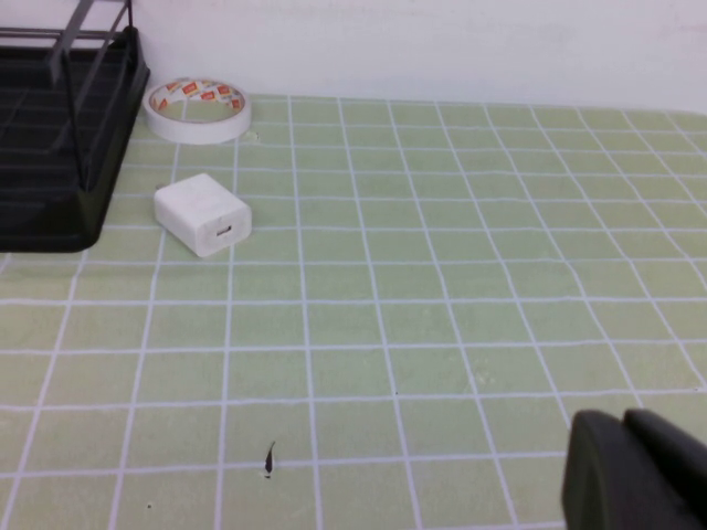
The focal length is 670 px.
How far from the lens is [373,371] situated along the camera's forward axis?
1.321ft

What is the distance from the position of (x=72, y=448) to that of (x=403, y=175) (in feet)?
1.113

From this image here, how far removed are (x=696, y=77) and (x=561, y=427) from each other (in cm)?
48.4

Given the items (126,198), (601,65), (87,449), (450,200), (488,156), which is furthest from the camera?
(601,65)

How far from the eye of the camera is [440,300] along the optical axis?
456 mm

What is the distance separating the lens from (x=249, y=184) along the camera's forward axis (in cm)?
53.6

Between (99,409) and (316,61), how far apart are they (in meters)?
0.421

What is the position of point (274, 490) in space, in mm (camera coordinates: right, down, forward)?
(-38, 106, 339)

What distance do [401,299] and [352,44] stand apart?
31.3 centimetres

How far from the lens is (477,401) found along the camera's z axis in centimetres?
39.5

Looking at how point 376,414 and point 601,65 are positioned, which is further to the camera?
point 601,65

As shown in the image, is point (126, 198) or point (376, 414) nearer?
point (376, 414)

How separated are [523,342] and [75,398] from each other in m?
0.270

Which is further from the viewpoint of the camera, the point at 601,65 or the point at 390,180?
the point at 601,65

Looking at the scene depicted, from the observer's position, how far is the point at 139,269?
449 millimetres

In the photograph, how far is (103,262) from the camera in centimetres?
45.1

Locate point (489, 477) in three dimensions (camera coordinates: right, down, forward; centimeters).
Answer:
(7.4, 10.5, 35.8)

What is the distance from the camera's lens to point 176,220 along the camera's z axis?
18.19 inches

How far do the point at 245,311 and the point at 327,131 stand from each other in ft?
0.798

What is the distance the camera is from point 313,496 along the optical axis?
33.9 centimetres

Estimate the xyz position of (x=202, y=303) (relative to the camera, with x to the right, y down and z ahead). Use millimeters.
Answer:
(-95, 15, 431)

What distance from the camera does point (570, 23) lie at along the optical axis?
65.0 cm

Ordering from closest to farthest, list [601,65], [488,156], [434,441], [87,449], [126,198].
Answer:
1. [87,449]
2. [434,441]
3. [126,198]
4. [488,156]
5. [601,65]
